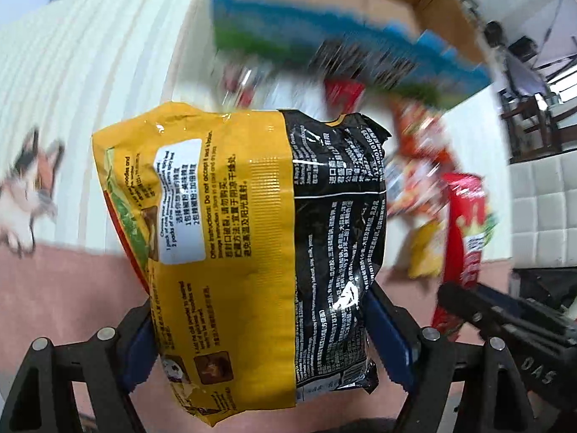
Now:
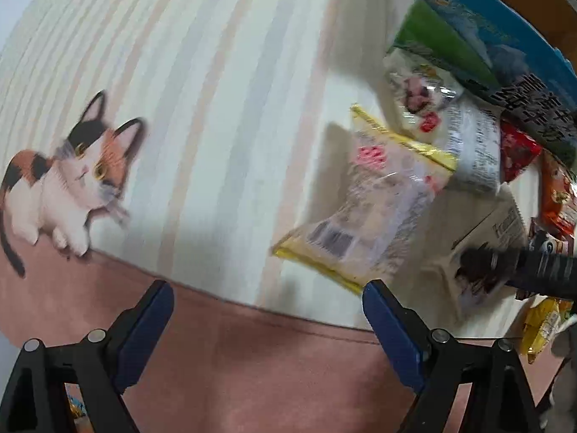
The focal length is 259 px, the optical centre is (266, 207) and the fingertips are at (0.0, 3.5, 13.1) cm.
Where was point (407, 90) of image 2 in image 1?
[224, 80]
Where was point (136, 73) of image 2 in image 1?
[57, 107]
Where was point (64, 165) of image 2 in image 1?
[13, 187]
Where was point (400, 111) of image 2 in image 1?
[220, 95]
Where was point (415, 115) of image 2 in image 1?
[234, 94]
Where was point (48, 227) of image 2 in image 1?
[4, 236]
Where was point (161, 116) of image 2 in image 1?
[72, 137]
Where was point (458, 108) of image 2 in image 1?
[273, 82]
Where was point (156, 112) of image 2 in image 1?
[70, 134]
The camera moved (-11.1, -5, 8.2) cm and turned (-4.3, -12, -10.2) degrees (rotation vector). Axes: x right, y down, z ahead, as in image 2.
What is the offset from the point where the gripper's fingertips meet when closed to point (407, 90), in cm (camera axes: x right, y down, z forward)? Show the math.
Match in image 1: (224, 80)
Lens distortion: too large to triangulate
Estimated depth ≈ 15.9 cm
Right of the camera ≈ 10.6 cm
Down from the camera ≈ -8.8 cm
Offset = (right, down, depth) - fingertips = (10.6, -8.8, 15.9) - (0.0, 3.5, 13.1) = (10.6, -12.3, 2.8) cm
Would closing now pinch that exact spot? no
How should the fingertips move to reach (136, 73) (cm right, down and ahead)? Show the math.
Match in image 1: (57, 107)
Lens distortion: too large to triangulate
Estimated depth ≈ 18.6 cm
Right of the camera ≈ -11.5 cm
Down from the camera ≈ -11.9 cm
Offset = (right, down, depth) - fingertips = (-11.5, -11.9, 18.6) - (0.0, 3.5, 13.1) = (-11.5, -15.4, 5.5) cm
Would closing now pinch that exact spot? no
